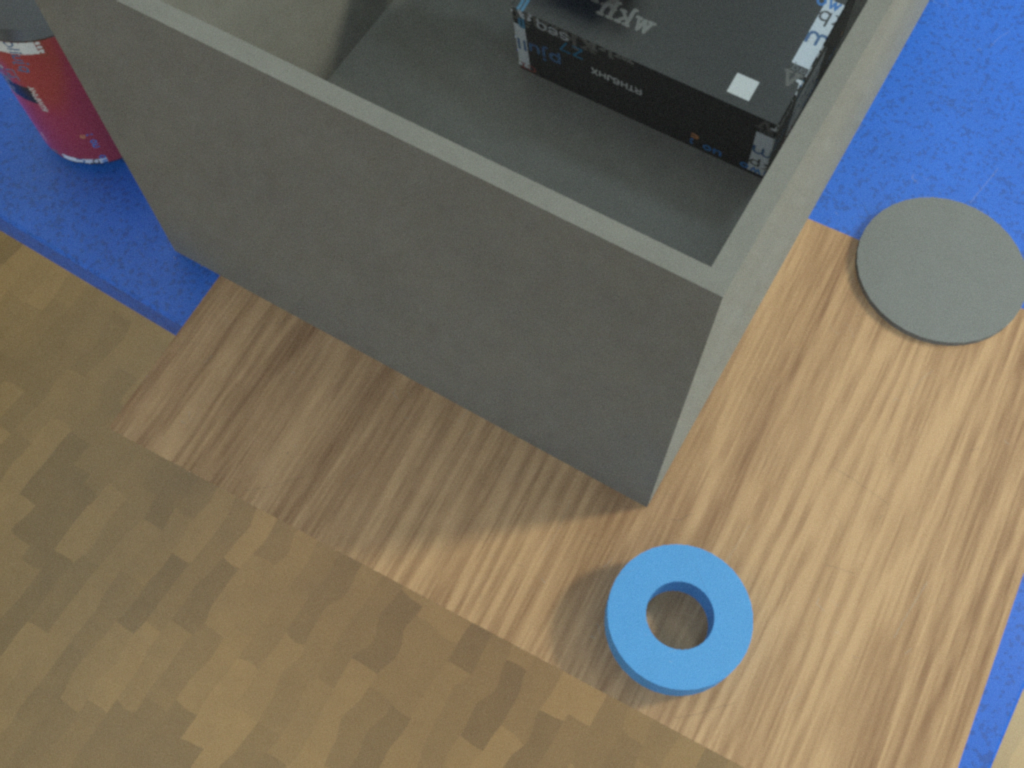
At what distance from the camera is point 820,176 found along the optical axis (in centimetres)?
51.7

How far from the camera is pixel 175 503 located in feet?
4.95

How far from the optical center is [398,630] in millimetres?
1434

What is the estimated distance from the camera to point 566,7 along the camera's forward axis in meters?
0.59

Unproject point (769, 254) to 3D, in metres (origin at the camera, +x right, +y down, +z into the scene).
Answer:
(0.108, -0.055, 0.450)

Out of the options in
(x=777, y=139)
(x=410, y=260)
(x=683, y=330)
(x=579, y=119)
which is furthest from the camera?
(x=579, y=119)

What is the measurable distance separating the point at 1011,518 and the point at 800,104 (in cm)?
25.2

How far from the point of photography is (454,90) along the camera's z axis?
646mm

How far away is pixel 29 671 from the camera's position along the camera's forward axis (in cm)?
141.4

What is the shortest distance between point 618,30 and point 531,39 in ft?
0.19

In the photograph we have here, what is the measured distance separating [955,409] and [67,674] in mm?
1238

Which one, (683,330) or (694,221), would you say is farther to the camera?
(694,221)

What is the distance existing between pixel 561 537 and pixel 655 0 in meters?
0.30

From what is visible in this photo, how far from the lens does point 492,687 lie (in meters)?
1.40

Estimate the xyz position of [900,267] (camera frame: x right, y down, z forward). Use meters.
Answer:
(0.215, -0.065, 0.592)

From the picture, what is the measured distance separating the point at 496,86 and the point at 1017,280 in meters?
0.32

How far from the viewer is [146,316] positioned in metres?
0.61

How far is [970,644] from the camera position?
51.2 centimetres

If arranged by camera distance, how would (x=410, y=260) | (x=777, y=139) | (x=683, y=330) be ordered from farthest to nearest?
1. (x=777, y=139)
2. (x=410, y=260)
3. (x=683, y=330)

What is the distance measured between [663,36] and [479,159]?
0.26 meters

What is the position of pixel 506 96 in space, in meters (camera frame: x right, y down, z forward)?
(-0.003, -0.173, 0.644)

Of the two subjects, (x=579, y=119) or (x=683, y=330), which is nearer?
(x=683, y=330)

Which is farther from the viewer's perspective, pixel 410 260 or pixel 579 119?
pixel 579 119
